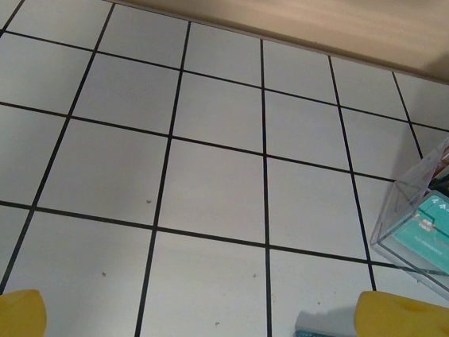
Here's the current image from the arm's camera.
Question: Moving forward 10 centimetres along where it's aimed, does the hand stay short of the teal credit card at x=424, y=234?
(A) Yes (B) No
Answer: A

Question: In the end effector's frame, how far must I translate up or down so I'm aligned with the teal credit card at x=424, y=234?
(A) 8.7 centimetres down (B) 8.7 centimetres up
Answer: A

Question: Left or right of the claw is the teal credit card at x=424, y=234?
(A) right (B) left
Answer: A

